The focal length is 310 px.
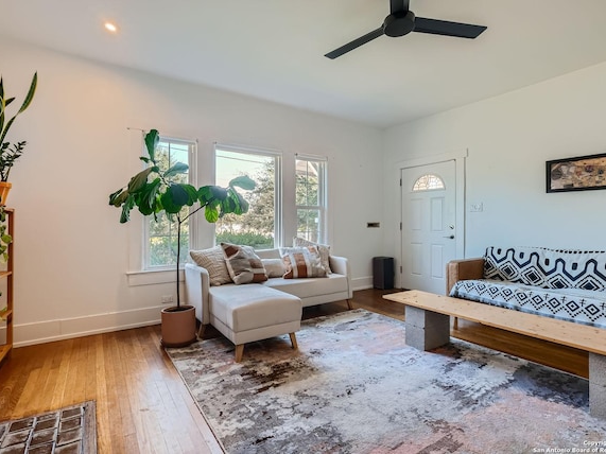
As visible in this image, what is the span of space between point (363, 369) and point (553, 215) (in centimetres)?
293

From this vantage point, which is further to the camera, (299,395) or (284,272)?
(284,272)

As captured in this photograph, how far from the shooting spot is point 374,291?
16.3 feet

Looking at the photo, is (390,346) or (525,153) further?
(525,153)

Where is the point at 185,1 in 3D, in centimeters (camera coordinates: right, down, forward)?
(-86, -164, 225)

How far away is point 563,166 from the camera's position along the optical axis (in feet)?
11.6

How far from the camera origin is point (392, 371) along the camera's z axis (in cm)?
229

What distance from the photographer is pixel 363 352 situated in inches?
103

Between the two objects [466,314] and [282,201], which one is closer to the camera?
[466,314]

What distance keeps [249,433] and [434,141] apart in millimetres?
4486

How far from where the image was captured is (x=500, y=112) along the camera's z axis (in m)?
4.01

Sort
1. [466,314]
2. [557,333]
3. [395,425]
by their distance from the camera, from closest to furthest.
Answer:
[395,425]
[557,333]
[466,314]

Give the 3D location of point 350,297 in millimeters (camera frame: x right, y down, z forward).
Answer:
(585, 872, 3891)

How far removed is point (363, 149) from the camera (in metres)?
5.24

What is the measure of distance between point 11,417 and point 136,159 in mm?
2383

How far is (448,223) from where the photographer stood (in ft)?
15.0

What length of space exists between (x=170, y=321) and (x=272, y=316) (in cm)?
93

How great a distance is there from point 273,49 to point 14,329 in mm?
3432

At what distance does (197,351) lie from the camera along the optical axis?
8.66 feet

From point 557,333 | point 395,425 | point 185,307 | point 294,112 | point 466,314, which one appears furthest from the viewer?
point 294,112

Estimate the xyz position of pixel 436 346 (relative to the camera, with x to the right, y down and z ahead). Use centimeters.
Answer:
(114, 103, 273)

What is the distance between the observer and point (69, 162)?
2931 millimetres

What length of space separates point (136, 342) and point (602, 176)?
15.9ft
